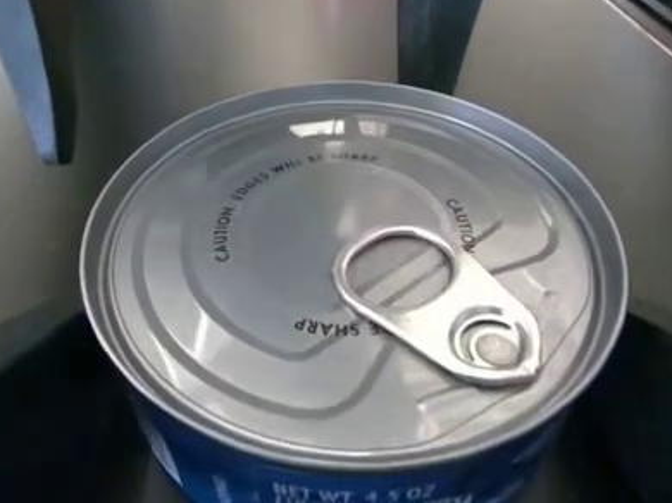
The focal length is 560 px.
Q: What is the maximum extent of the silver pull-tab lid? Use meters.
A: 0.03 m
Q: What's the distance from my viewpoint to the silver pull-tab lid? Use meters.
A: 0.08 m
